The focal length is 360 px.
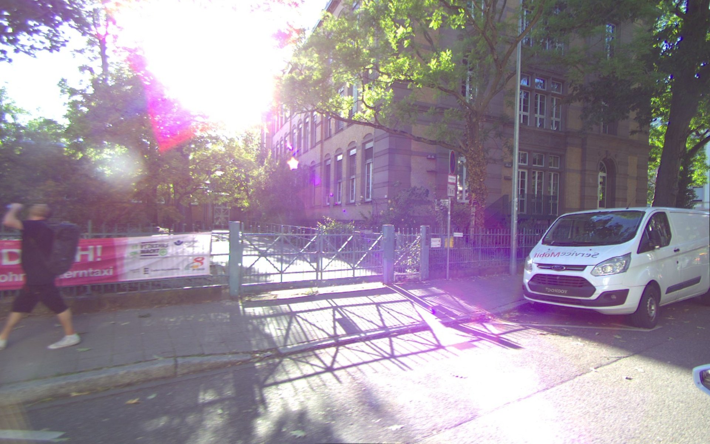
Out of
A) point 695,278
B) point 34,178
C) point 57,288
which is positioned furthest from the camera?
point 695,278

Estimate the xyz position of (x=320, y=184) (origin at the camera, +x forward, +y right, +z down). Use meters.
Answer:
(26.06, -2.64, -2.78)

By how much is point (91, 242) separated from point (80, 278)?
52cm

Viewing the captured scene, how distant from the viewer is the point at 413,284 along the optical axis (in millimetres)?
8347

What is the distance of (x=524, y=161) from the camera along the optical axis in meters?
20.9

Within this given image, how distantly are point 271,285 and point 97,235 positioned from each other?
9.91ft

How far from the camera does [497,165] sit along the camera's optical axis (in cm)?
1920

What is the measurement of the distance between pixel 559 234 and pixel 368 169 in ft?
44.1

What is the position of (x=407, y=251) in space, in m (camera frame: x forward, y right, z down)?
(8.88, 1.21, 0.62)

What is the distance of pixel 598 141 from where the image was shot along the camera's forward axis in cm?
2241

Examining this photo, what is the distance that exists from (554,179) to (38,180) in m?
23.5

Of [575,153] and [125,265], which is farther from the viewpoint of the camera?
[575,153]

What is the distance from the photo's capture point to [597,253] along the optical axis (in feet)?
19.4

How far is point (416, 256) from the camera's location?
958 cm

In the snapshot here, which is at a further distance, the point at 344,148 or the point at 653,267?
the point at 344,148

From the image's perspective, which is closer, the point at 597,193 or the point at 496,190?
the point at 496,190

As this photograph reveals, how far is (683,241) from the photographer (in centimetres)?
683

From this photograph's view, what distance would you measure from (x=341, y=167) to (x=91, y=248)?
17.5 m

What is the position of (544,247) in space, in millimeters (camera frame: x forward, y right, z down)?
(6676, 3430, 396)

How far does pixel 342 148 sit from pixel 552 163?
12852 millimetres

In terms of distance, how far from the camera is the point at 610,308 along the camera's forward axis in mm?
5668

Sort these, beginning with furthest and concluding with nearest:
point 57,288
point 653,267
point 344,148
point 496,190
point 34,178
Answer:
point 344,148
point 496,190
point 653,267
point 34,178
point 57,288

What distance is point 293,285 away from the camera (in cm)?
736
